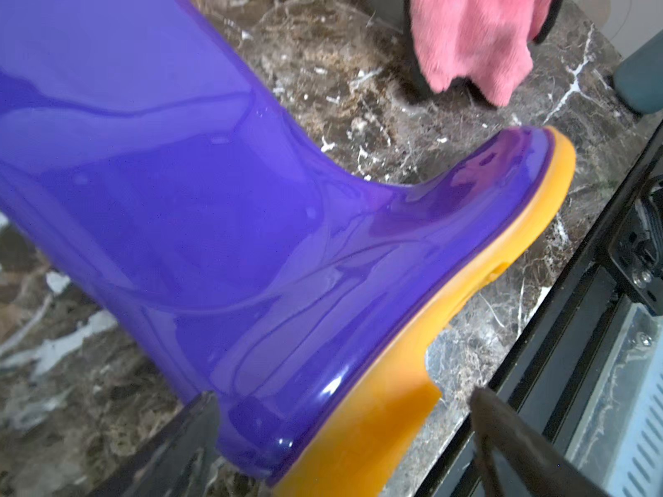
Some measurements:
The surface at (118, 414) is how far from the purple boot at pixel (206, 194)? Measure in millimetres. No need to be exact.

about 104 millimeters

The purple boot at pixel (206, 194) — depth? Measure in millimetres. No need to be exact.

about 154 millimeters

ok so the surface at (554, 113) and the surface at (118, 414), which one is further away from the camera in this shot

the surface at (554, 113)

Which is closer to where the photo was taken from, the surface at (591, 466) or the surface at (185, 384)?

the surface at (185, 384)

